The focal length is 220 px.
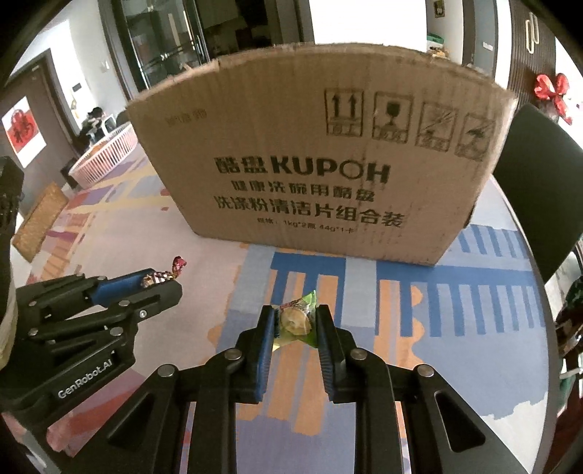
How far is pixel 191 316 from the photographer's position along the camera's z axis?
16.8 cm

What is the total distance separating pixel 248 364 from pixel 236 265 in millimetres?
127

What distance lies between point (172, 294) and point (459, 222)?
0.624 feet

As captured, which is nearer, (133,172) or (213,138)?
(213,138)

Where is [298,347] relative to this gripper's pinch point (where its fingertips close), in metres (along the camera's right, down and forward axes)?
(0.001, 0.030, 0.016)

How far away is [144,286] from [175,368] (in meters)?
0.098

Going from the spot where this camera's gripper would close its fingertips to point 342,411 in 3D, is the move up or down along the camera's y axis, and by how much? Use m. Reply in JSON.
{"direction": "down", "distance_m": 0.067}

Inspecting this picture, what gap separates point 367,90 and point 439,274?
0.503ft

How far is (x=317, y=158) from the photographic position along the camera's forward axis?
10.9 cm

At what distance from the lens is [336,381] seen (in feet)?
0.220

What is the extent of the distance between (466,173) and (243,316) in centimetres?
17.5

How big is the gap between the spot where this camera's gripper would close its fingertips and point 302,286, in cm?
4.5

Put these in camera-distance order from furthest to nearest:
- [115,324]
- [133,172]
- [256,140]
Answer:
[133,172] → [256,140] → [115,324]

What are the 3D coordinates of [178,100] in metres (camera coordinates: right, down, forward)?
(-0.064, -0.083, 0.091)

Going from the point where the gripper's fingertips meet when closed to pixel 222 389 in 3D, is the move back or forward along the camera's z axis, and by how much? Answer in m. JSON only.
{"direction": "back", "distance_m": 0.071}

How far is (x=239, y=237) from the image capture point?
0.196 metres

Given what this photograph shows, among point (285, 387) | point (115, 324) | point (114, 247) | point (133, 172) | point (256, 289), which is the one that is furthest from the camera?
point (133, 172)

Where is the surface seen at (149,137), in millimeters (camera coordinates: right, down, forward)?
(-100, -78, 116)

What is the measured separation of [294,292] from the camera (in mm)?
171

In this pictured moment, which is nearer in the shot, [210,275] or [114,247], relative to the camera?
[210,275]

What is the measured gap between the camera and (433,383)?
2.20 inches

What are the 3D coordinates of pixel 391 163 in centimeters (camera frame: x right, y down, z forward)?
(4.8, -4.3, 9.9)

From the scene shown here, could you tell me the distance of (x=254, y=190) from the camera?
0.463 feet

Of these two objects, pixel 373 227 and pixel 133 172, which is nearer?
pixel 373 227

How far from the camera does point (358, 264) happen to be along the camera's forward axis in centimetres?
17.8

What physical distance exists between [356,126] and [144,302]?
0.474 feet

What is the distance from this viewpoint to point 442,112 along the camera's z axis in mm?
67
